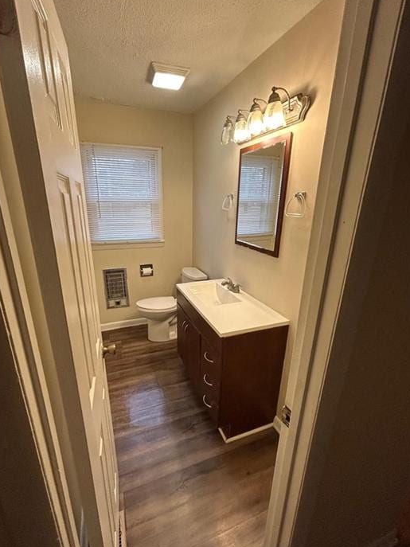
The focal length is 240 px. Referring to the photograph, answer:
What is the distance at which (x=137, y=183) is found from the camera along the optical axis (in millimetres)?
2742

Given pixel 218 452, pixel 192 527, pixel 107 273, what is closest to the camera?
pixel 192 527

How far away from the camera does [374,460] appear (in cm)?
86

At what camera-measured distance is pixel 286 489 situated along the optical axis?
2.54 ft

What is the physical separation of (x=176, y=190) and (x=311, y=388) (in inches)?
105

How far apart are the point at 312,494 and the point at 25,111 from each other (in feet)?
3.97

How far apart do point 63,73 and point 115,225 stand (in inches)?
81.8

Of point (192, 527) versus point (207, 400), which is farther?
point (207, 400)

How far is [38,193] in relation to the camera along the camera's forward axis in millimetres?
419

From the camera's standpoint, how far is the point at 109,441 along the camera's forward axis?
3.47 feet

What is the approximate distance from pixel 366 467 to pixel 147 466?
47.2 inches

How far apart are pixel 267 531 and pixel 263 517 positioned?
0.44m

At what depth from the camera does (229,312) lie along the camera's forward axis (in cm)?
164

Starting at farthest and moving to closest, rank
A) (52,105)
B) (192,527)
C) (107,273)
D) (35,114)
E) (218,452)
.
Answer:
(107,273), (218,452), (192,527), (52,105), (35,114)

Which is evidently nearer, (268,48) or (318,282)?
(318,282)

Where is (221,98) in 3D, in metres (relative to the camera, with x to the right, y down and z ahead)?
(0.14, -1.50, 2.13)

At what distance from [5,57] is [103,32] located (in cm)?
155

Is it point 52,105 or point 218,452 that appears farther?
point 218,452

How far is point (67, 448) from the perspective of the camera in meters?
0.61

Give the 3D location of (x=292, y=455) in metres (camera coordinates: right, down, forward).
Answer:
(0.27, 0.57, 0.74)

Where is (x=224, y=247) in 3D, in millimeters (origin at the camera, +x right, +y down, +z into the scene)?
(176, -241, 2298)

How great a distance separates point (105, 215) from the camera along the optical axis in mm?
2698

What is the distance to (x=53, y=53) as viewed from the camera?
0.64m
